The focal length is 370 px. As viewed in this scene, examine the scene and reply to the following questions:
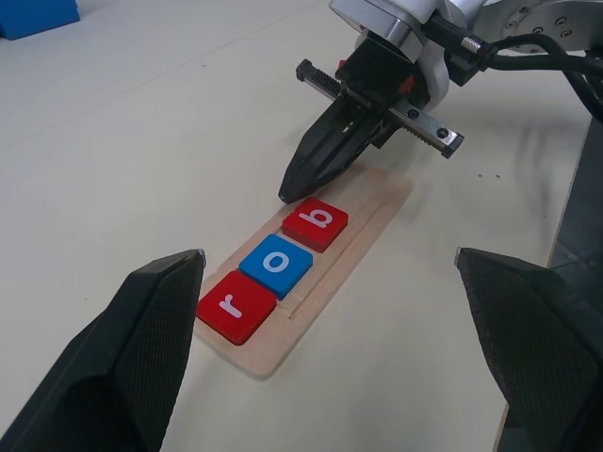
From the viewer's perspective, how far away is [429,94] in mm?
222

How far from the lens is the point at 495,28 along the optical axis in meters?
0.237

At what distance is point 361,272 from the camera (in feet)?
0.690

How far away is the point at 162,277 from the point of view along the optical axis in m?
0.077

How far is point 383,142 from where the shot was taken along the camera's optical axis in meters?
0.253

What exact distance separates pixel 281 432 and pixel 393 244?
121 mm

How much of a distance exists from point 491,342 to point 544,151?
266mm

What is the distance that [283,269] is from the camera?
0.656 feet

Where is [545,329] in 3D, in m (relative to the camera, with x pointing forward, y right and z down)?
(0.068, 0.045, 0.019)

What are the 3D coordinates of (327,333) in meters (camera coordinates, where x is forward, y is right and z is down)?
(0.185, 0.013, 0.052)

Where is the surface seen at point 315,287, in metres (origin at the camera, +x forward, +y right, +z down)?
(0.199, 0.007, 0.031)

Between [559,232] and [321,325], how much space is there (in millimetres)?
169

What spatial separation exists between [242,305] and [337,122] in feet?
0.415

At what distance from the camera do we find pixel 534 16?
0.230 meters

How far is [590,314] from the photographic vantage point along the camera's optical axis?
64 mm

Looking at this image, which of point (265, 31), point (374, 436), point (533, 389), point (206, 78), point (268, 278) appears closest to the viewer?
point (533, 389)

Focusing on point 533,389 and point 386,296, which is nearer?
point 533,389

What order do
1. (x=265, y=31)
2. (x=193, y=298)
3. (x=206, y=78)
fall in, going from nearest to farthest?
(x=193, y=298) < (x=206, y=78) < (x=265, y=31)

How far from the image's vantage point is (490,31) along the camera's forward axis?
0.782ft

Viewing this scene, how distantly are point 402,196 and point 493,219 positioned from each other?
5.9 cm

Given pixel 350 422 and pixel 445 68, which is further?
pixel 445 68

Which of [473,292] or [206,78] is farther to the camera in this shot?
[206,78]

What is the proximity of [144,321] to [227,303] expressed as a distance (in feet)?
0.397
